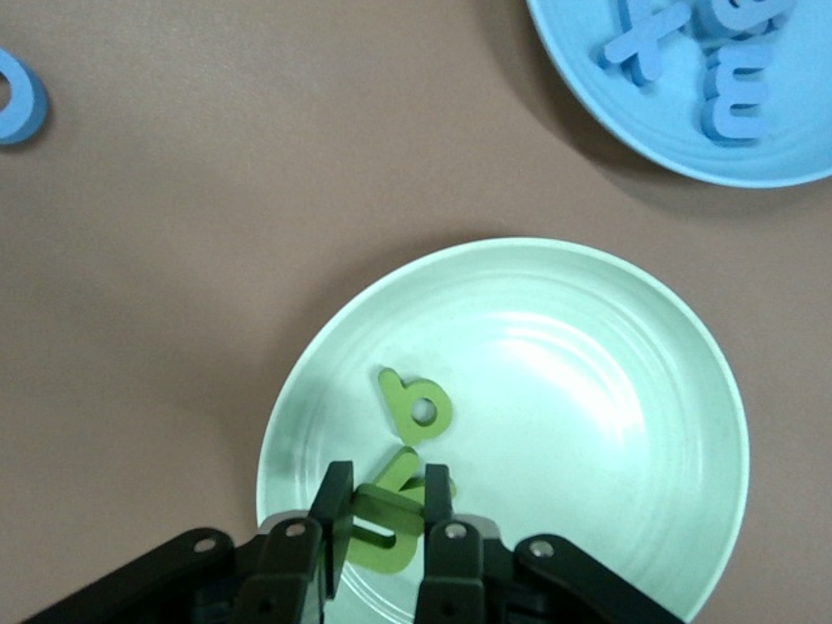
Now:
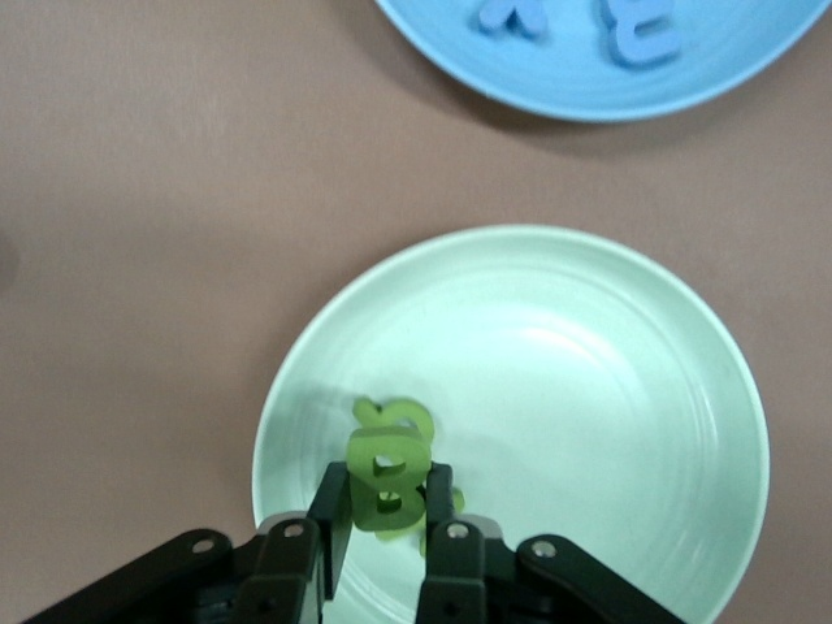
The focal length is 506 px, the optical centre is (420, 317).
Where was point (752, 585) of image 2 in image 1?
out of view
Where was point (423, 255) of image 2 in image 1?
[498, 248]
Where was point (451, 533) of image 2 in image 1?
on the gripper
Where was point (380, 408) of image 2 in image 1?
[405, 385]
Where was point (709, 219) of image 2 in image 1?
[738, 293]
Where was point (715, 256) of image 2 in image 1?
[734, 328]
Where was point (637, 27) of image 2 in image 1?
[733, 106]
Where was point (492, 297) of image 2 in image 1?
[537, 307]
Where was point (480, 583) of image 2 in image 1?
on the gripper
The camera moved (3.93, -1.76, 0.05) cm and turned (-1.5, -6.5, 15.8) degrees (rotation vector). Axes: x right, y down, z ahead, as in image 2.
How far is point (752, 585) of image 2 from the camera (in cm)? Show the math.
Same point in image 1: out of view, so can't triangulate
Depth by eye ≈ 23.1 cm
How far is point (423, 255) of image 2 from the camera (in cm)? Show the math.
Same point in image 1: (498, 248)
Lens distortion: small
With the camera's turn undone = (498, 248) rotated by (1.5, 6.5, -15.8) degrees = (533, 206)
Shift in x = 533 - 423 = 110 px
Pixels from centre = 533 - 420 = 113 px
Depth = (focal length × move right - pixels from centre × move ahead) / shift = (506 × 3.93 - 113 × 0.05) / 110 = (1988.58 - 5.65) / 110 = 1982.93 / 110 = 18.0 cm
